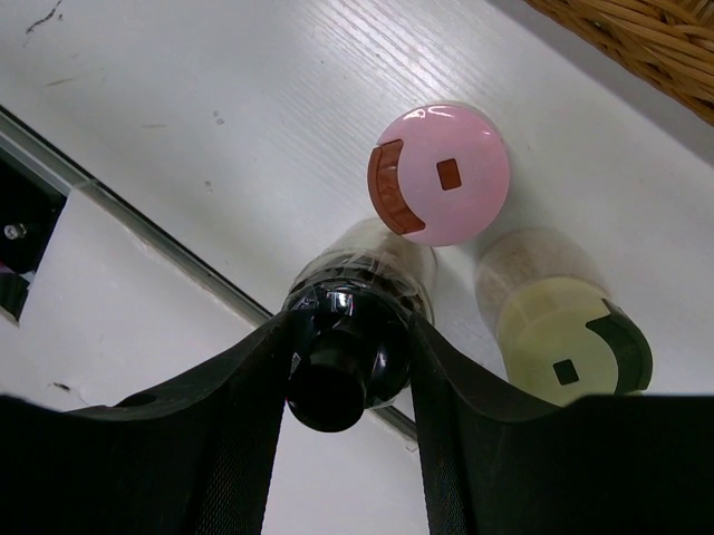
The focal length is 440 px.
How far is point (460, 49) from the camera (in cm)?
22.6
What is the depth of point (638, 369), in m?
0.147
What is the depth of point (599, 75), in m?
0.217
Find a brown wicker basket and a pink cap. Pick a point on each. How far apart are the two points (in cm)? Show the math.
Brown wicker basket: at (661, 39), depth ≈ 15.8 cm
Pink cap: at (440, 173), depth ≈ 14.2 cm
Difference in the image plane ≈ 9.8 cm
Depth difference = 15.8 - 14.2 = 1.6 cm
Distance = √(difference in the image plane² + depth difference²) = √(9.8² + 1.6²) = 9.9 cm
